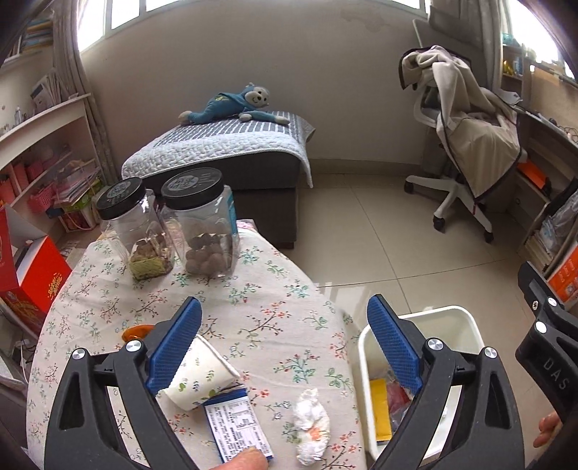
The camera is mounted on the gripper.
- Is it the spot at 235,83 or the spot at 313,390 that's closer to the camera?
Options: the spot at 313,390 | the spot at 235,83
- the spot at 313,390
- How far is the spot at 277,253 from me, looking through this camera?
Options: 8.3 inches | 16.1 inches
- 16.1 inches
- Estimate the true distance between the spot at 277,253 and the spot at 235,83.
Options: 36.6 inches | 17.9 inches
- 36.6 inches
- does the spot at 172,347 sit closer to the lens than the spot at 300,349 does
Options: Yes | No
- Yes
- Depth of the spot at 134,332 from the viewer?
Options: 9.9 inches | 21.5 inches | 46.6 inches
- 9.9 inches
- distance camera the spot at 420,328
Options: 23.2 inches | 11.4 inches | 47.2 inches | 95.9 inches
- 11.4 inches
